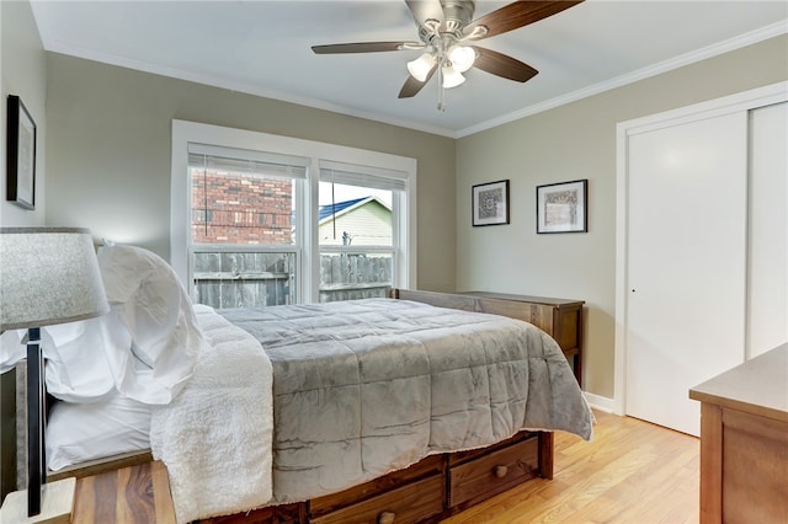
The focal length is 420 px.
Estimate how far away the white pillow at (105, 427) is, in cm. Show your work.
Endpoints: (46, 438), (150, 422)
Physical size: about 30.5 cm
Size in the image = sqrt((150 - 46)^2 + (438 - 422)^2) = 105 px
Depth = focal length * physical size / size in the image = 420 * 30.5 / 105 = 122.0 cm
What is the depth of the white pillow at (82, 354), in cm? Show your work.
Endpoints: (71, 322), (84, 402)
Physical size: about 24.0 cm
Size in the image = sqrt((84 - 71)^2 + (402 - 322)^2) = 81 px
Depth = focal length * physical size / size in the image = 420 * 24.0 / 81 = 124.4 cm
